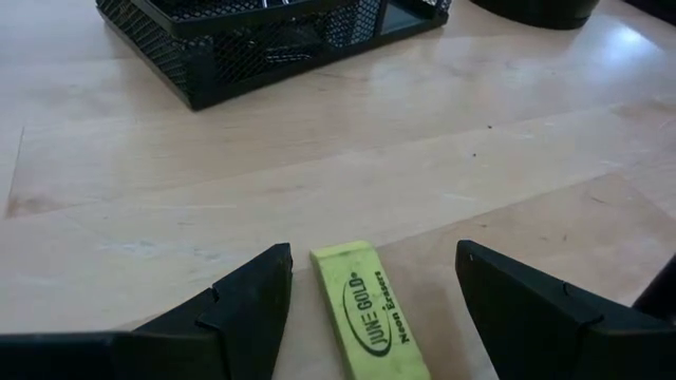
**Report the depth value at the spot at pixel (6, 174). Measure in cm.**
Approximately 11.2cm.

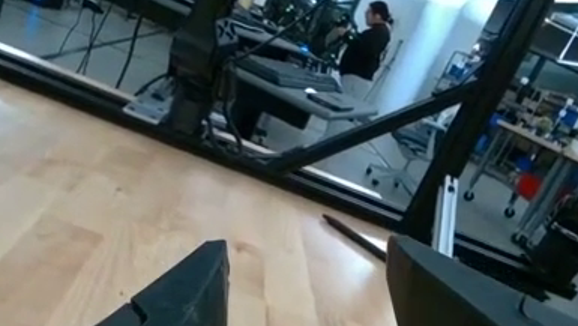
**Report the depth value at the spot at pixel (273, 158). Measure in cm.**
Approximately 68.1cm.

